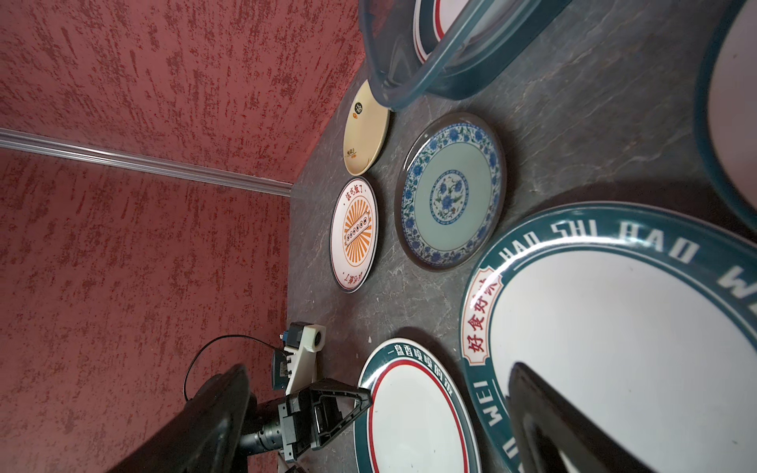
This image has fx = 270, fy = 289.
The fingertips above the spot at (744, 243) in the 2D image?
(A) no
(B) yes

(A) no

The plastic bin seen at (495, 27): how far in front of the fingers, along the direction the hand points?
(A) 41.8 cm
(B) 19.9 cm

(B) 19.9 cm

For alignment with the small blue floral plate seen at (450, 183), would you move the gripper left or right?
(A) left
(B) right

(B) right

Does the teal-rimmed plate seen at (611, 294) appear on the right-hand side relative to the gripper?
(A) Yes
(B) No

(A) Yes

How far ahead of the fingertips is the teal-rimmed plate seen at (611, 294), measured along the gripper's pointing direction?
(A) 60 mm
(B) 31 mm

(A) 60 mm

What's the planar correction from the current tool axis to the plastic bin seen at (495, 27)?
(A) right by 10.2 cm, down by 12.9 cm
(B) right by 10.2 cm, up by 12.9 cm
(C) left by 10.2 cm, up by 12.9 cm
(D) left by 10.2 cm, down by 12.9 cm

(B) right by 10.2 cm, up by 12.9 cm

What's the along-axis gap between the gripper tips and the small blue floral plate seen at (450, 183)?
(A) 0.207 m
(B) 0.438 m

(A) 0.207 m

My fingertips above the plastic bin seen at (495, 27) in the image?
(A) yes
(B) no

(B) no

